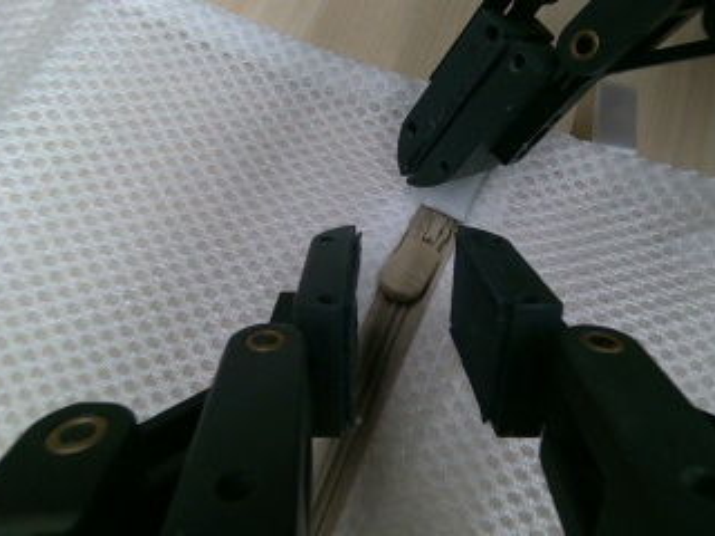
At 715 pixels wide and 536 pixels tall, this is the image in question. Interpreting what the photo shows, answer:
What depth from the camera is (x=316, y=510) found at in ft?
0.348

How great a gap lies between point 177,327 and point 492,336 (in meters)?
0.075

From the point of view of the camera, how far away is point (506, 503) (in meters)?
0.109

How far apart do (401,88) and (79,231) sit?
93mm

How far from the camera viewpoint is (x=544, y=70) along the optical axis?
0.303 ft

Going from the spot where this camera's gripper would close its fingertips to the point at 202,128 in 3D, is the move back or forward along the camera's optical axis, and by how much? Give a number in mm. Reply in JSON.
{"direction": "forward", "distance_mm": 20}

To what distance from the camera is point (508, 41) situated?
9.4 cm

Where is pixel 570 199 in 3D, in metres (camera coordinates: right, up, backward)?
(0.060, 0.019, -0.134)

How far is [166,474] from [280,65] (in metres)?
0.113

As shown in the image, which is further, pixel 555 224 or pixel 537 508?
pixel 555 224

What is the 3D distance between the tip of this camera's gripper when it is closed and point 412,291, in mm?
9

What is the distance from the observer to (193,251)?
0.396ft

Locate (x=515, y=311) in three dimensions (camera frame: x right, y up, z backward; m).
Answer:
(0.023, -0.006, -0.070)

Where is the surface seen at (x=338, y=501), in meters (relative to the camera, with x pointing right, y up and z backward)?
(-0.004, -0.052, -0.108)

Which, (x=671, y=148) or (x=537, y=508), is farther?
(x=671, y=148)

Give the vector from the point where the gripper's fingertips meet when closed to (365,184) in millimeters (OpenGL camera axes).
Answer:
(-11, 24, -18)

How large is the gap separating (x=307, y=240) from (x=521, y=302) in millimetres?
65

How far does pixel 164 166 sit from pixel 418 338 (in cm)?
7.8

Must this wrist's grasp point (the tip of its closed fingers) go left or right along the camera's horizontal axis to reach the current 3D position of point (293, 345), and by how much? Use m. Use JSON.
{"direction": "left", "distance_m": 0.023}

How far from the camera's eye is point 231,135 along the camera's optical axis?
13.1 cm

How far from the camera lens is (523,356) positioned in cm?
7.2

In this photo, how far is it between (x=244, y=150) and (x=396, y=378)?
71mm

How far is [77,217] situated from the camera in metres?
0.121

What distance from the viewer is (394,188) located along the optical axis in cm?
13.0
